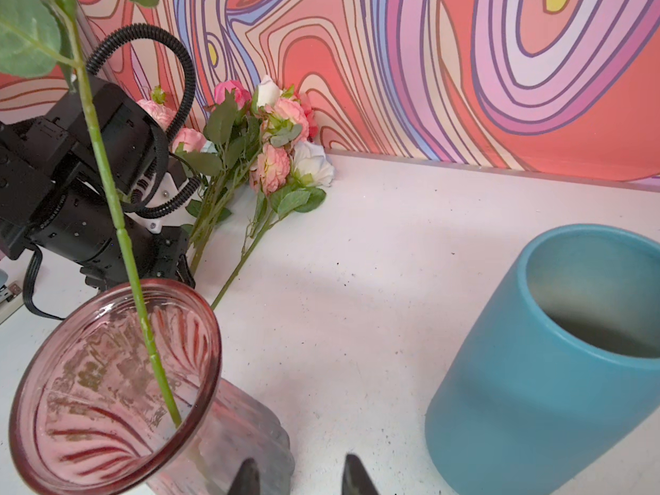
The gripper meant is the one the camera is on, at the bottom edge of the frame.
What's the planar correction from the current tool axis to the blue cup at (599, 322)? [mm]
161 mm to the right, 20 mm down
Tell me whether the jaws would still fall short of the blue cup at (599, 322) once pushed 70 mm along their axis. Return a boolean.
True
